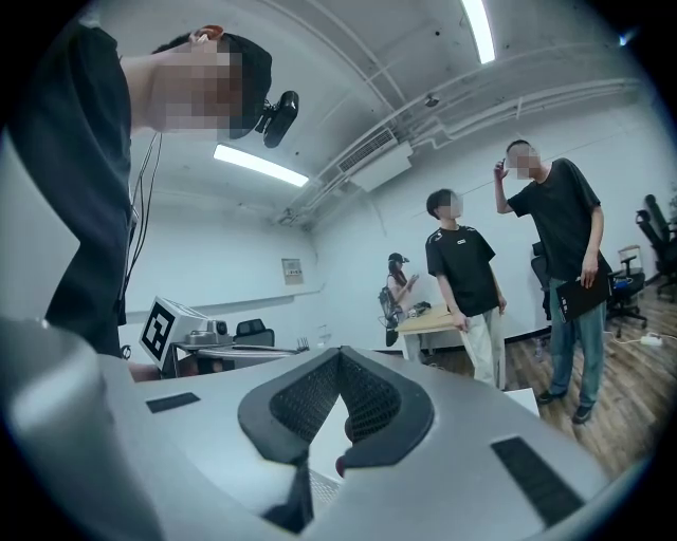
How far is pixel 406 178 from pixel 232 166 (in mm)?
2782

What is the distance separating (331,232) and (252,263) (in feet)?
5.722

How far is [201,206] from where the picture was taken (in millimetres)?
2194

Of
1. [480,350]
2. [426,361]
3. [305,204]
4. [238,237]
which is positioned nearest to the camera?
[480,350]

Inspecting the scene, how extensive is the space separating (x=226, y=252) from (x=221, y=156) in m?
1.604

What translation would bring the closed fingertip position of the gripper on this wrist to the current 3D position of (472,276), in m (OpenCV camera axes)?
(0.923, -0.008, 0.813)

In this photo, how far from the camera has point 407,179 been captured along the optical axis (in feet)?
7.598

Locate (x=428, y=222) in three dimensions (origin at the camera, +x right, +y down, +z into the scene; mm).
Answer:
(1339, -707, 2164)

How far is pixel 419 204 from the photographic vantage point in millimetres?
2238

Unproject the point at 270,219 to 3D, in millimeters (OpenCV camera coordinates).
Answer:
(-1475, -1086, 3213)

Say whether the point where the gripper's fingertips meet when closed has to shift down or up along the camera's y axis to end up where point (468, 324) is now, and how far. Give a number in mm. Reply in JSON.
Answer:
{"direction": "down", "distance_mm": 301}

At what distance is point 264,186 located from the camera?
2.564 meters

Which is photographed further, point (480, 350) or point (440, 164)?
point (440, 164)

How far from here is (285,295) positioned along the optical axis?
303.3cm

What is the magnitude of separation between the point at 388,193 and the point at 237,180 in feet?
8.484

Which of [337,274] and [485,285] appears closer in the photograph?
[485,285]

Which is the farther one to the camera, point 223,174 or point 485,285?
point 223,174

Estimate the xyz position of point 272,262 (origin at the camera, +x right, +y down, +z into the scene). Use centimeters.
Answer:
(-130.9, -14.1, 302.1)

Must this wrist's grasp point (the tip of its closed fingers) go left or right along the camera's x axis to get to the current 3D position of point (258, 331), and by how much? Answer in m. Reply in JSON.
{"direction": "left", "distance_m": 0.978}

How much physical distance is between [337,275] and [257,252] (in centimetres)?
166.7

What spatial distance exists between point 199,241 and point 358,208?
9.452 ft

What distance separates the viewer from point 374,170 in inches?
84.18

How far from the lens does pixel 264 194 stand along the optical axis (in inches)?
108.64

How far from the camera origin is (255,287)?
265.1cm

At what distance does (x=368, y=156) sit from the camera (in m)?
1.914

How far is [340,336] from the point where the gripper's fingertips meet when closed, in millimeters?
3540

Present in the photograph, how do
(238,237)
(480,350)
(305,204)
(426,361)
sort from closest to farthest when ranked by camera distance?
(480,350), (426,361), (238,237), (305,204)
